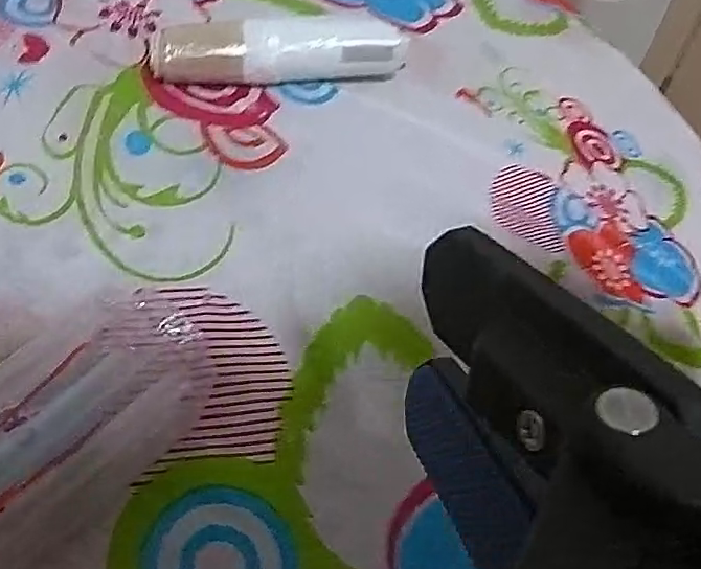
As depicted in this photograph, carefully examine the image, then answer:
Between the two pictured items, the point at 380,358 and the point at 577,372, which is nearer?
the point at 577,372

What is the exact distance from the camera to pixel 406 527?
156mm

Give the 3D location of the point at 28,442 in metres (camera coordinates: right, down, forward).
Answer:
(-0.066, 0.036, 0.122)

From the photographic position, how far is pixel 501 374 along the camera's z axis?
81mm

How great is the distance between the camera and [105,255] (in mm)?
177

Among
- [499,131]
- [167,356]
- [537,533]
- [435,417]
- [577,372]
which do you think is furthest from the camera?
[499,131]

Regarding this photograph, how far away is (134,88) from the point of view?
218 millimetres

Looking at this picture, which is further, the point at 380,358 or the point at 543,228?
the point at 543,228

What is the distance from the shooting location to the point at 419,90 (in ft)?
0.835

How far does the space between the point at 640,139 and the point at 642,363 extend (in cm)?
24.3

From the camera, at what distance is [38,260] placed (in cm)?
17.0

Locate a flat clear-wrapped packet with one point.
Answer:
[43, 441]

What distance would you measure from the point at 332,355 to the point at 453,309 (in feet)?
0.270

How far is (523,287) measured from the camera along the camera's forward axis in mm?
86

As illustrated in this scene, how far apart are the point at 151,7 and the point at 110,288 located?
0.145 meters

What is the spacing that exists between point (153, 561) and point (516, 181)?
17.8cm

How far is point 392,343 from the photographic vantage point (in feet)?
0.610

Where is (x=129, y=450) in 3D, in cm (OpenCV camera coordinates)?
(-5.1, 4.2, 14.7)
